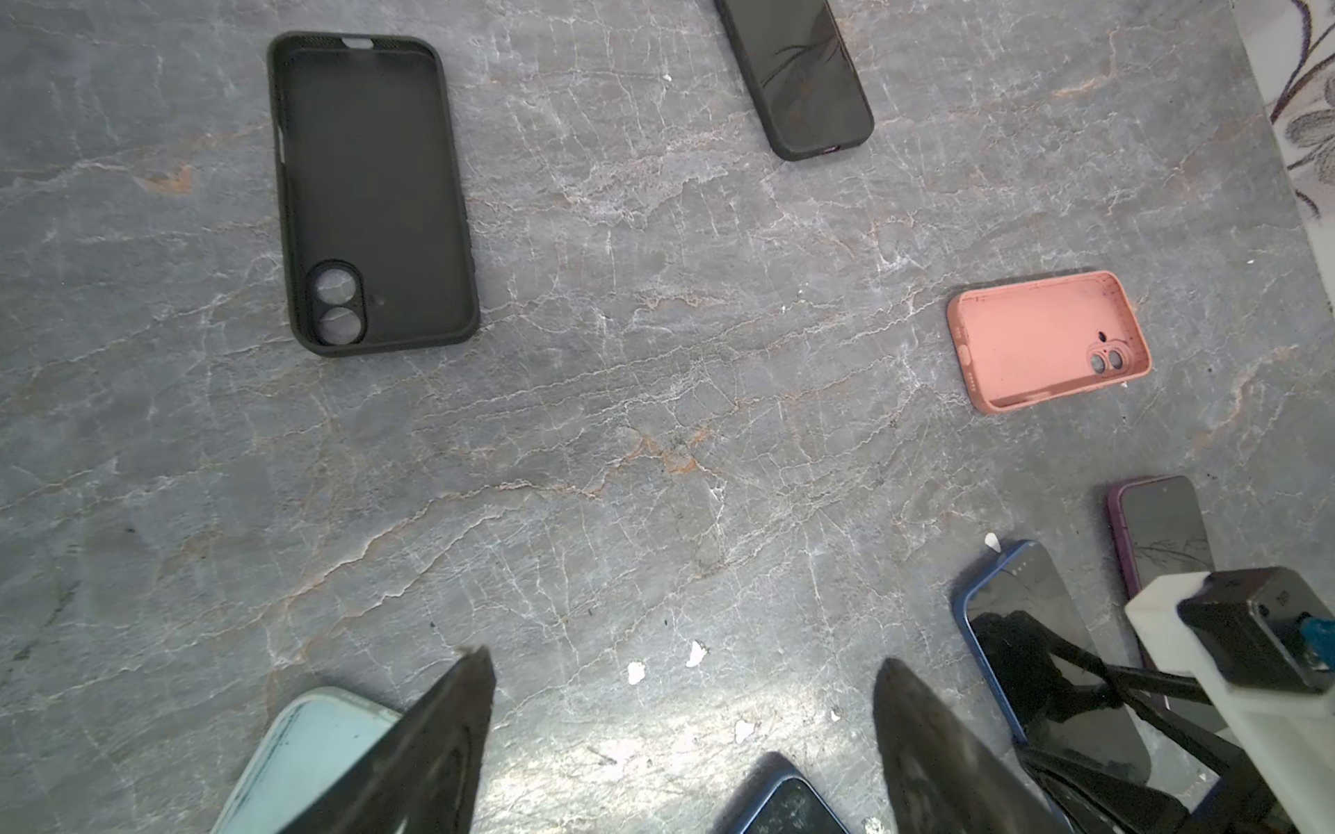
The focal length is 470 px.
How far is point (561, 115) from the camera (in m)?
0.257
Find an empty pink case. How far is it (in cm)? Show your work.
Position in the image: (1047, 339)
Opposite edges: (1034, 280), (1063, 396)
Apparent size = √((1063 - 1034)² + (396 - 280)²) = 120 px
Real size ≈ 7.6 cm
Distance from the camera = focal length · real size / apparent size = 470 · 7.6 / 120 = 29.8 cm
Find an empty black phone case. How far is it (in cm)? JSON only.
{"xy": [373, 195], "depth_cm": 22.1}
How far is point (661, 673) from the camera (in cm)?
22.0
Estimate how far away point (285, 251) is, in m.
0.200
